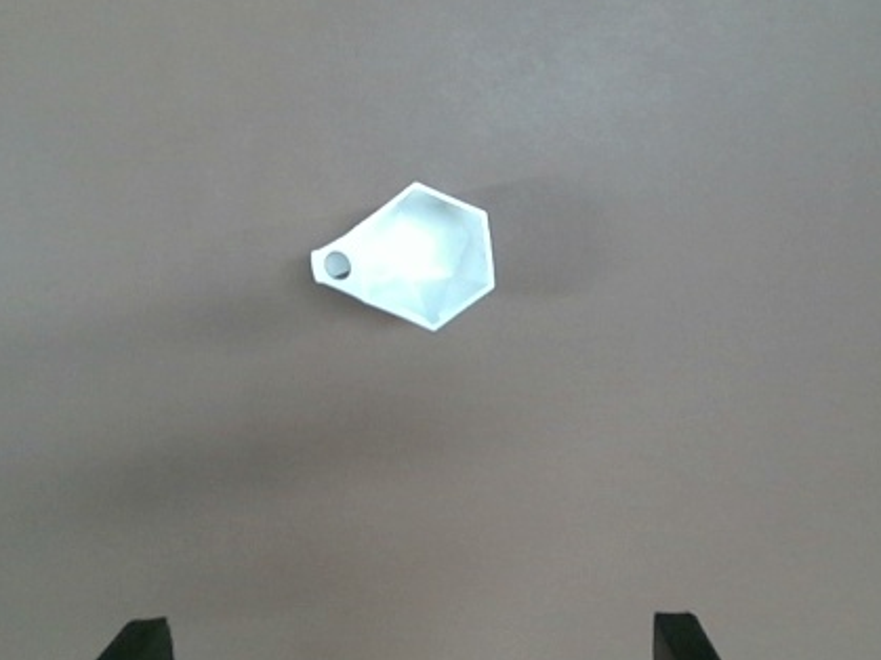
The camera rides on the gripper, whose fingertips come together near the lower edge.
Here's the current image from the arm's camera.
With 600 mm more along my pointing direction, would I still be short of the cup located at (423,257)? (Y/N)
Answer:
N
